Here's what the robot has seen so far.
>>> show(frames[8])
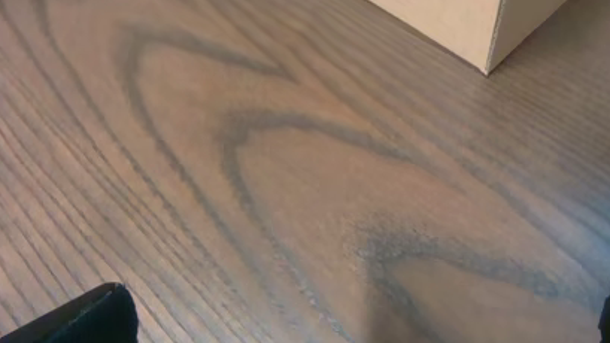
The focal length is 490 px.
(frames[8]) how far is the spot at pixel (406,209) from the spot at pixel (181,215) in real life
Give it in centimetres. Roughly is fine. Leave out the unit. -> 10
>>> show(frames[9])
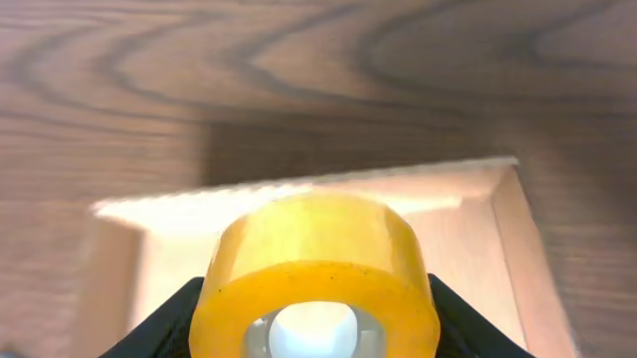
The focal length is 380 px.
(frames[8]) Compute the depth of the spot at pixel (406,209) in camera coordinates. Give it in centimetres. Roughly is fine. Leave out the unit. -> 21
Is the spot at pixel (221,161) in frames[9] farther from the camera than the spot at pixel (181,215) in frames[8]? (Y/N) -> Y.
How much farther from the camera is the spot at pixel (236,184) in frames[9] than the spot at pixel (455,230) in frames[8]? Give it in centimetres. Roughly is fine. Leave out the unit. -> 7
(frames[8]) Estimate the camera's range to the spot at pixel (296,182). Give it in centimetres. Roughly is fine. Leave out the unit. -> 23
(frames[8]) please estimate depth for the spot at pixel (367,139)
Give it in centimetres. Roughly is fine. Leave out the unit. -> 23
